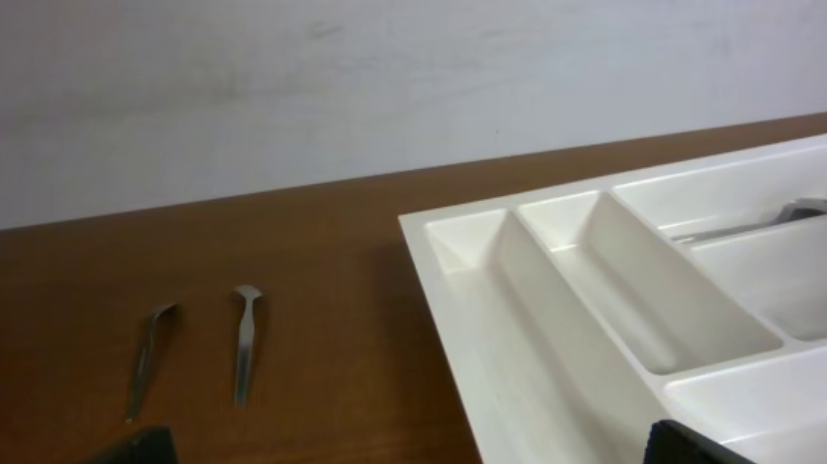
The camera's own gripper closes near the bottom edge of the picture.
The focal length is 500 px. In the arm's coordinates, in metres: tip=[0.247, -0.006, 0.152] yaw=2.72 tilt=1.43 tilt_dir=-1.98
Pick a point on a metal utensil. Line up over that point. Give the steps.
Metal utensil: at (249, 291)
Going straight down, the gripper lands: below the picture
Offset right in the picture: about -0.162 m
Offset up in the picture: about 0.286 m
Picture right, in the arm's axes = (cos(yaw), sin(yaw)) = (cos(2.72), sin(2.72)) = (-0.912, 0.409)
Picture up, in the arm's axes = (-sin(yaw), cos(yaw)) = (-0.409, -0.912)
Move = offset right * picture right + offset up * picture up = -0.162 * (-0.912, 0.409) + 0.286 * (-0.409, -0.912) = (0.031, -0.327) m
New position = tip + move = (0.247, -0.006) + (0.031, -0.327) = (0.278, -0.333) m
Distance to move = sqrt(0.031^2 + (-0.327)^2) = 0.328 m
Lined up already (within 0.02 m)? 0.328 >= 0.02, so no
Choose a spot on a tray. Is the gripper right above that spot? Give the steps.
Tray: at (745, 314)
Going straight down, the gripper lands: below the picture
Offset right in the picture: about 0.177 m
Offset up in the picture: about 0.159 m
Picture right, in the arm's axes = (cos(yaw), sin(yaw)) = (cos(2.72), sin(2.72)) = (-0.912, 0.409)
Picture up, in the arm's axes = (-sin(yaw), cos(yaw)) = (-0.409, -0.912)
Move = offset right * picture right + offset up * picture up = 0.177 * (-0.912, 0.409) + 0.159 * (-0.409, -0.912) = (-0.226, -0.073) m
New position = tip + move = (0.247, -0.006) + (-0.226, -0.073) = (0.021, -0.079) m
Distance to move = sqrt((-0.226)^2 + (-0.073)^2) = 0.237 m
Lined up (within 0.02 m)? 0.237 >= 0.02, so no
